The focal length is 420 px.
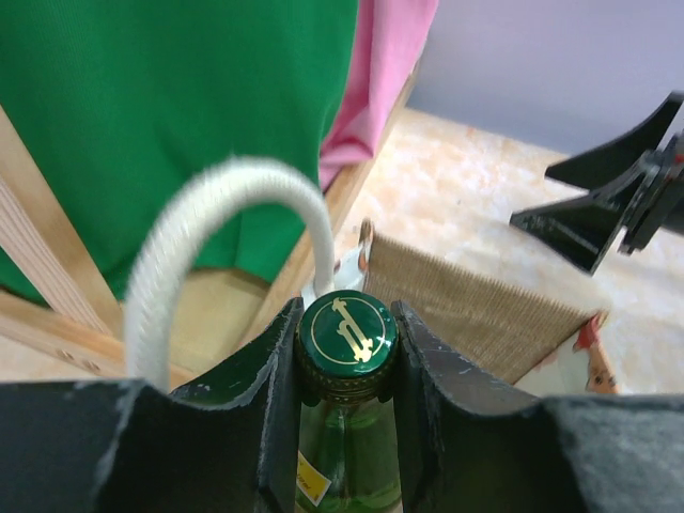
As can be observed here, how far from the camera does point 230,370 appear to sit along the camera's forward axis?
0.086 m

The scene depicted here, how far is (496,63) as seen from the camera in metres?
0.587

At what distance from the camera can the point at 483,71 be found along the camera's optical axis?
0.600 meters

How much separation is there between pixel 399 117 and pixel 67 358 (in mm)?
484

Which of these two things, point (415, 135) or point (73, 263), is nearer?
point (73, 263)

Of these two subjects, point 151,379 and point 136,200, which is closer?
point 151,379

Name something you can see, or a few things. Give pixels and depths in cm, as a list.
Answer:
- pale looped handle [162, 248]: 8.4 cm

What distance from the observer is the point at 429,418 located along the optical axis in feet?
0.108

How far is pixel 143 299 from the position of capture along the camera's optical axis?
0.277ft

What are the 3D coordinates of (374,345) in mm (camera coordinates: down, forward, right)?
(22, 103, 7)

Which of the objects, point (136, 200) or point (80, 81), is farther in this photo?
point (136, 200)

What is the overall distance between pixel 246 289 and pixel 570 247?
10.90 inches

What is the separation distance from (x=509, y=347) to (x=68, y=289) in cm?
26.1

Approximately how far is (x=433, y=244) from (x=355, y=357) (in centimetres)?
35.9

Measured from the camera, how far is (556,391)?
0.723 feet

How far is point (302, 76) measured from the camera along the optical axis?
264 millimetres

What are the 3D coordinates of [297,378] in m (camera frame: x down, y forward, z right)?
(0.024, 0.081, -0.010)

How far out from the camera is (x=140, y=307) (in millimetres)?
85
